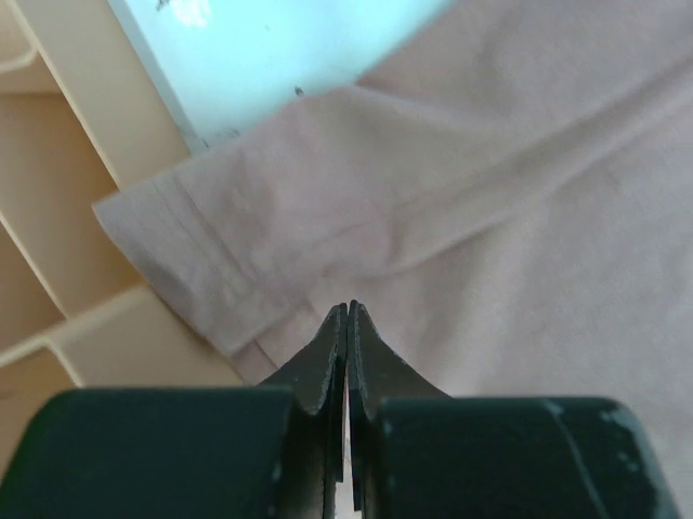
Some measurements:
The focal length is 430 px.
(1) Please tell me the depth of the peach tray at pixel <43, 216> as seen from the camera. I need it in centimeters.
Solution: Roughly 13.9 cm.
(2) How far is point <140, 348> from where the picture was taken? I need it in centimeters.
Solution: Roughly 12.2 cm.
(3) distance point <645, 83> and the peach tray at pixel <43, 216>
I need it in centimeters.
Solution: Roughly 19.2 cm.
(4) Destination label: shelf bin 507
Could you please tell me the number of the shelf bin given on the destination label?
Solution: The shelf bin number is 507.
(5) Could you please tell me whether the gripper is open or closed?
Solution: The gripper appears to be closed, with its two tips together.
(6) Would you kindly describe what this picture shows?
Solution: A dark gripper points towards a large piece of fabric that lies partly over a compartmented tray, with a pale blue surface visible at the top.
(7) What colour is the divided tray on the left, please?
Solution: The divided tray is a peach or beige colour.
